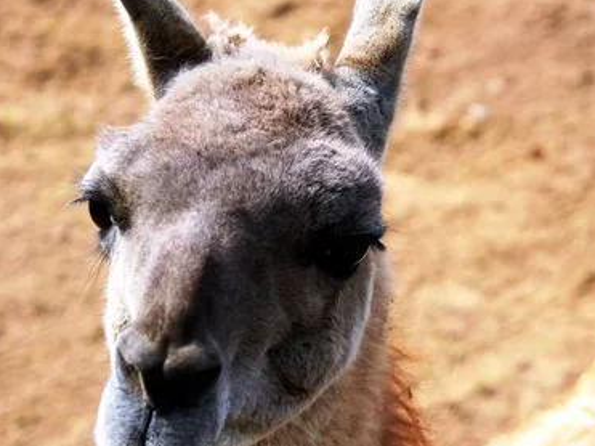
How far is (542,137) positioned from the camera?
912 centimetres

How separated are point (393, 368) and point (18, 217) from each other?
484cm

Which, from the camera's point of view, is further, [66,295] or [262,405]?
[66,295]

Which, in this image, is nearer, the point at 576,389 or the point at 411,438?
the point at 411,438

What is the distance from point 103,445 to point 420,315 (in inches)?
189

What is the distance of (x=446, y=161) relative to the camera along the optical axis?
351 inches

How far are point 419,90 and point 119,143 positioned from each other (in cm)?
629

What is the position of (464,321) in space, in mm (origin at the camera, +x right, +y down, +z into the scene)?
(1126, 666, 7678)

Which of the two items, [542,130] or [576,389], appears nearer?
[576,389]

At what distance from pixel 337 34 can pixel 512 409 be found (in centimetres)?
398

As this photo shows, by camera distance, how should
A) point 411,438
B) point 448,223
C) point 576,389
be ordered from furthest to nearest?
1. point 448,223
2. point 576,389
3. point 411,438

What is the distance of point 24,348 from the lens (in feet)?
24.1

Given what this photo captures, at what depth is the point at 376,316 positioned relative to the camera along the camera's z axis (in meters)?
3.95

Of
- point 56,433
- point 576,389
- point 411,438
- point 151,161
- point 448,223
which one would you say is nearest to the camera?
point 151,161

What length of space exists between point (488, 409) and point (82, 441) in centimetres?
251

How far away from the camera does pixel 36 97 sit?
30.7 ft

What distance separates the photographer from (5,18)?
10056mm

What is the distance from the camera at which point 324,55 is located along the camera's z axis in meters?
3.95

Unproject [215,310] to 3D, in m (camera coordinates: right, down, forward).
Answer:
(-0.23, 0.24, 3.11)

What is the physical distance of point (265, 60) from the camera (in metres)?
3.84

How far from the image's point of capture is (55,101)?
932cm

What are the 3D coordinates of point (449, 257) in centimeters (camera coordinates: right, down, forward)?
(109, 25, 814)

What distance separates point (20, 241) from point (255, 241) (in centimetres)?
523
